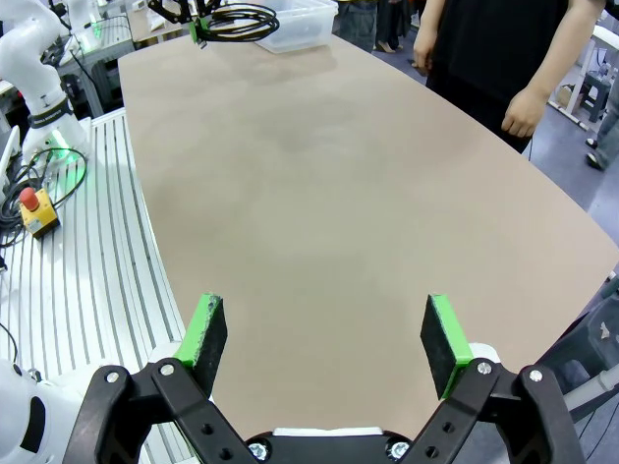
Query: Depth estimate for the point at (408, 416), please. Reply in plain English.
Result: The z-distance from the camera to the point at (408, 416) is 29 cm.
Query: Which would the camera see as farther away: the point at (80, 200) or the point at (337, 315)? Reply in plain English.
Result: Between the point at (337, 315) and the point at (80, 200), the one that lies farther from the camera is the point at (80, 200).
Query: At what distance from the camera does the point at (79, 44) appear? Reply in plain English.
Result: Looking through the camera, the point at (79, 44) is about 151 cm away.
Query: Is the point at (290, 226) farther from the camera than the point at (204, 313), or is it the other way around? Reply in plain English.
Result: From the camera's viewpoint, the farther of the point at (290, 226) and the point at (204, 313) is the point at (290, 226).
Query: I'd like the distance from the camera to the point at (124, 192). Reply in plain English.
Result: The estimated depth of the point at (124, 192) from the camera is 70 cm.
Query: how far apart the point at (80, 200) and the point at (290, 226)
Reply in plain English.
Result: As the crow flies, the point at (80, 200) to the point at (290, 226) is 57 cm.
Query: what is distance between the point at (408, 416) and the point at (124, 192)
Reply in plain English.
Result: Between the point at (408, 416) and the point at (124, 192), the distance is 70 cm.
Query: The point at (204, 313) from the point at (79, 44), distance? Reply in plain English.
Result: The distance separating the point at (204, 313) and the point at (79, 44) is roughly 218 cm.
